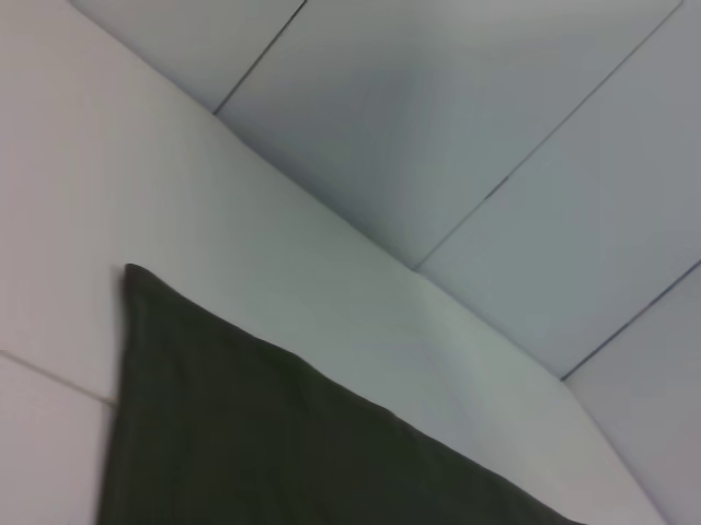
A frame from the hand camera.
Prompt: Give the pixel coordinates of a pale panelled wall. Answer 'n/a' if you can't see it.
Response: (494, 131)

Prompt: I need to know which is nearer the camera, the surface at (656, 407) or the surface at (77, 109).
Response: The surface at (77, 109)

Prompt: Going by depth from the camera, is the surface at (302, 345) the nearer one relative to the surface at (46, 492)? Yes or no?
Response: No

